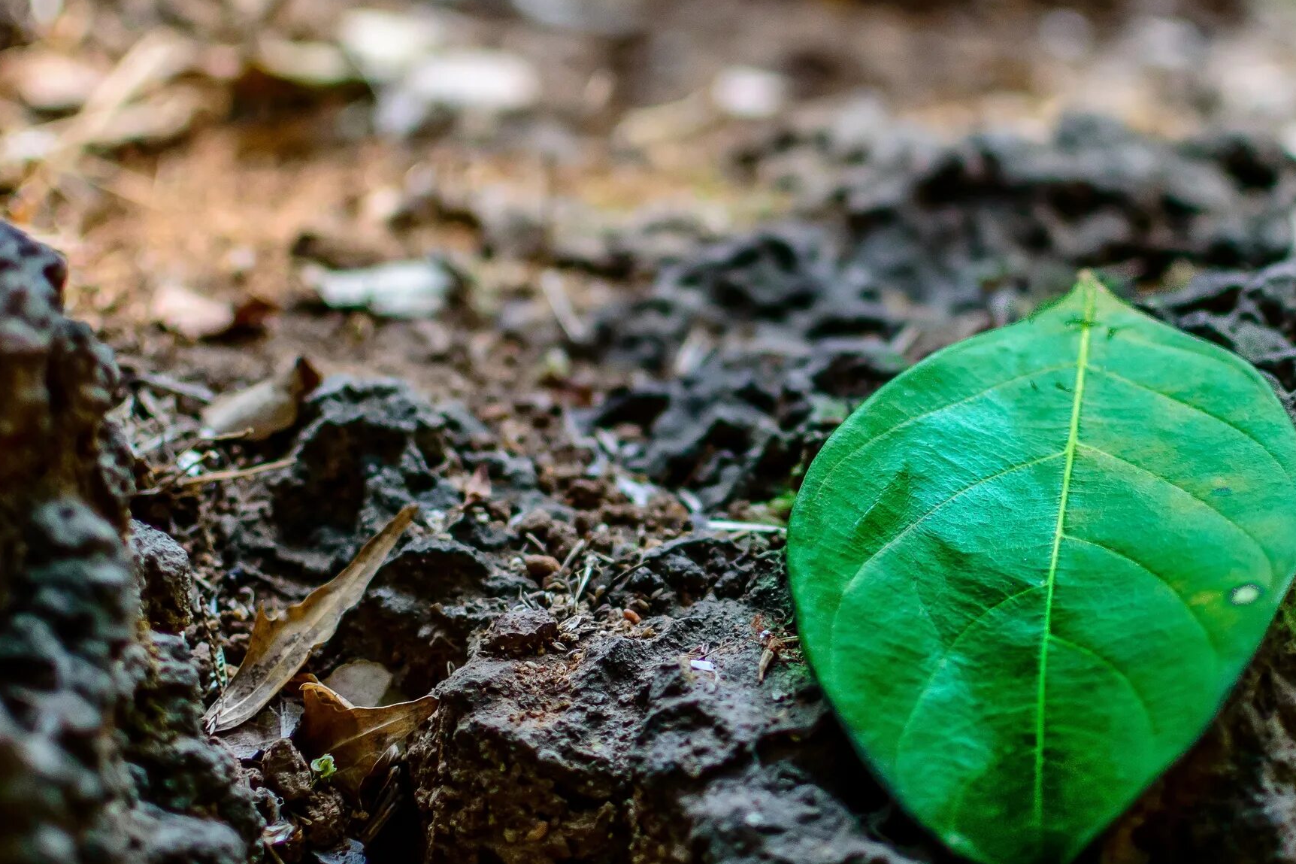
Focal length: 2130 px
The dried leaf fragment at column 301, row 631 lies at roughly 0.268 m from the camera.
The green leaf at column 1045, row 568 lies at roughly 0.237 m from the camera.
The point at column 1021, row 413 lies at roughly 0.257 m from the camera.
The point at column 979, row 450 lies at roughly 0.253 m from the camera.
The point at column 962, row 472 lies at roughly 0.250 m from the camera.
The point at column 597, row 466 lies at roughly 0.298 m from the camera.
